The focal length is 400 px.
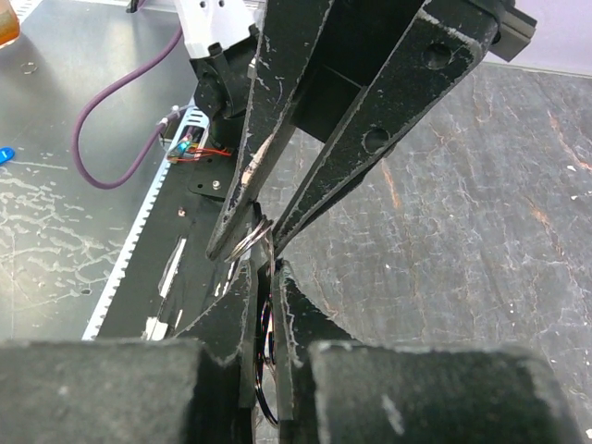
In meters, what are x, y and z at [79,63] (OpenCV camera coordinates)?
(-0.332, -0.243, 0.590)

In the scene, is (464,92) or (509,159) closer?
(509,159)

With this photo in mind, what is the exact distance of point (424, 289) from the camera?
431 millimetres

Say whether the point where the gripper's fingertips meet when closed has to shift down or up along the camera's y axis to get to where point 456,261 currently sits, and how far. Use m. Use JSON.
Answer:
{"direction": "down", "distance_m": 0.026}

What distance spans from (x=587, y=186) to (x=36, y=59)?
0.792 meters

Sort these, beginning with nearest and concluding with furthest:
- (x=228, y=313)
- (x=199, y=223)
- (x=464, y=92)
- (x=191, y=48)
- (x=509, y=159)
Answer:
(x=228, y=313) → (x=191, y=48) → (x=199, y=223) → (x=509, y=159) → (x=464, y=92)

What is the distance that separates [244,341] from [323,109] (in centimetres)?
12.3

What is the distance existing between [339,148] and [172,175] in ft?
1.268

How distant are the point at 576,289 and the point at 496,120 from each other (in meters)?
0.245

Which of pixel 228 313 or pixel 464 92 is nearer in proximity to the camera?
pixel 228 313

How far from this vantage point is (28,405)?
29 millimetres

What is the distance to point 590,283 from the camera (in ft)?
1.461

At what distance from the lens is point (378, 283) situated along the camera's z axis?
0.433 m

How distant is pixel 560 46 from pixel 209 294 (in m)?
0.678

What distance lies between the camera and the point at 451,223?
0.475 meters

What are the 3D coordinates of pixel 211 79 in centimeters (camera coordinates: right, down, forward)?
(-8.5, -14.4, 39.8)

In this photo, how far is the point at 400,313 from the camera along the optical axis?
41.7cm

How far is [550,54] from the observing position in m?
0.680

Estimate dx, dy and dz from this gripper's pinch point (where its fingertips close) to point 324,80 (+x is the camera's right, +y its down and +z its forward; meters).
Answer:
(0.022, -0.074, 0.010)

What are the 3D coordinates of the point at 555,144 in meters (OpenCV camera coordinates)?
(0.342, -0.102, 0.546)

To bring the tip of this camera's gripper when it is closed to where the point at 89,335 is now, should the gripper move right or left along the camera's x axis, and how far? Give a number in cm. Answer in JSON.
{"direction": "left", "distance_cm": 19.6}

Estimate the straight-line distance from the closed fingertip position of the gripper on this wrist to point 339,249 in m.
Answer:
0.308

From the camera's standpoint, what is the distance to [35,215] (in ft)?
1.480

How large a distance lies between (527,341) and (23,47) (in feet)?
2.610

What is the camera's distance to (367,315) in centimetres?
41.4

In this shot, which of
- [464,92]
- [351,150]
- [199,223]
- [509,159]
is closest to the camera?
[351,150]

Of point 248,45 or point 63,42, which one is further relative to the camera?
point 63,42
